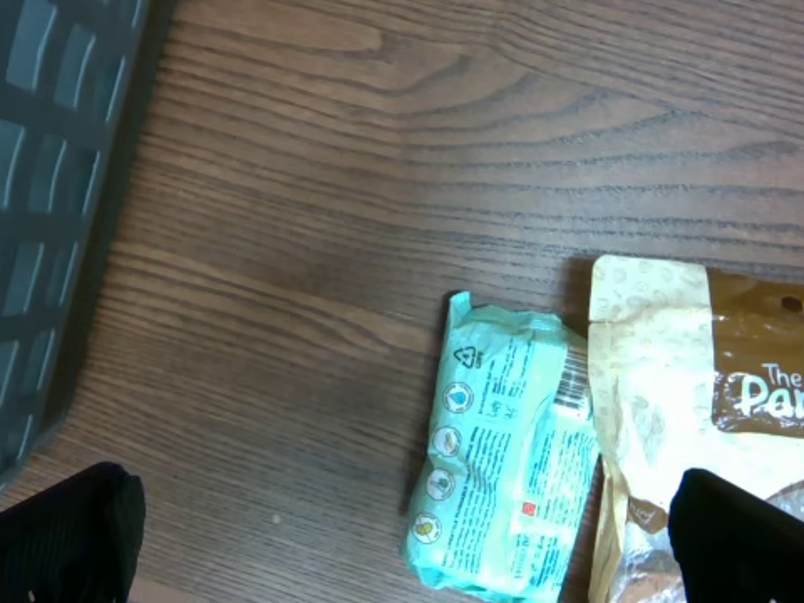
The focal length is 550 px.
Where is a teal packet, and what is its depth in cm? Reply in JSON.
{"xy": [503, 488], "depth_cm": 22.6}
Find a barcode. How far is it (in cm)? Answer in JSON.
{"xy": [570, 396], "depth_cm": 22.7}
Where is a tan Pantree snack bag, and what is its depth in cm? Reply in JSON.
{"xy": [762, 377], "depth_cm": 19.3}
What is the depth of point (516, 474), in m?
0.23
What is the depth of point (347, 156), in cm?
24.6
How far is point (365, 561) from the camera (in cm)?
26.2
